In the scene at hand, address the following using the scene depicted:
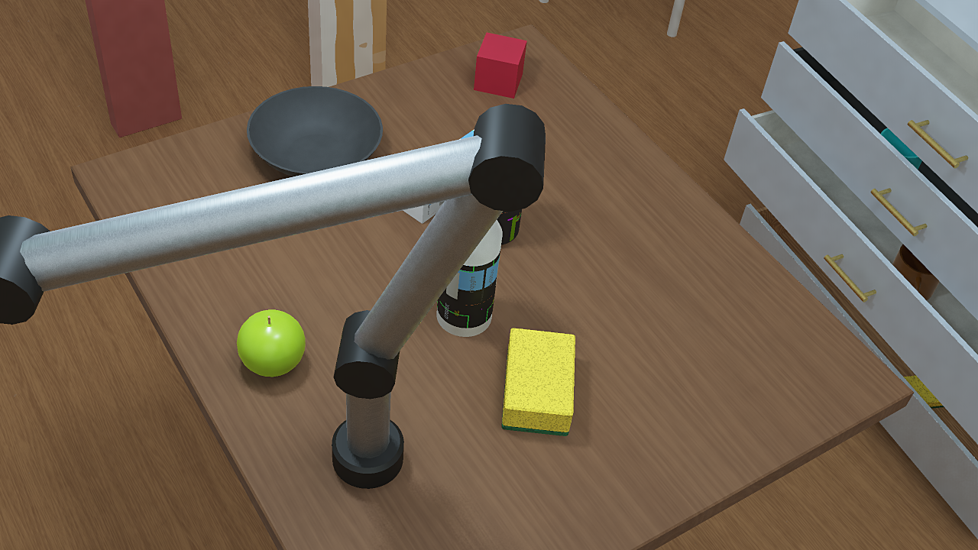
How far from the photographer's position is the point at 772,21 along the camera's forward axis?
329.6 cm

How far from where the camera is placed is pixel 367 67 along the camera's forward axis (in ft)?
9.272

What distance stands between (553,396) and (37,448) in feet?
4.423

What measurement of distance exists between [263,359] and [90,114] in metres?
1.850

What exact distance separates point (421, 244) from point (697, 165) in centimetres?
204.0

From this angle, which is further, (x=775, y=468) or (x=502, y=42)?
(x=502, y=42)

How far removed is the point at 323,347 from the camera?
1.232 m

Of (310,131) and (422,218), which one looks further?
(310,131)

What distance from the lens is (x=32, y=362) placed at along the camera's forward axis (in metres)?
2.266

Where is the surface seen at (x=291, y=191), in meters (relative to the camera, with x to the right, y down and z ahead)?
(-0.141, -0.060, 0.812)

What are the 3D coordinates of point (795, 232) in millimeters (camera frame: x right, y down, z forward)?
(598, -83, 2217)

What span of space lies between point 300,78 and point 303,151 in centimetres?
156.7

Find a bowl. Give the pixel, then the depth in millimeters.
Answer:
(313,130), 1464 millimeters

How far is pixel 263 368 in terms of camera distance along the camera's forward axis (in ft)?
3.819

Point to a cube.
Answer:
(500, 65)

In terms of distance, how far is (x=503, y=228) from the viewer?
1330mm

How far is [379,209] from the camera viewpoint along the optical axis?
0.821 metres

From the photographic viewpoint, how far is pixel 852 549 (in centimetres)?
213.1

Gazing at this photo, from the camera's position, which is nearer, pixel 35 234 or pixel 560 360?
pixel 35 234
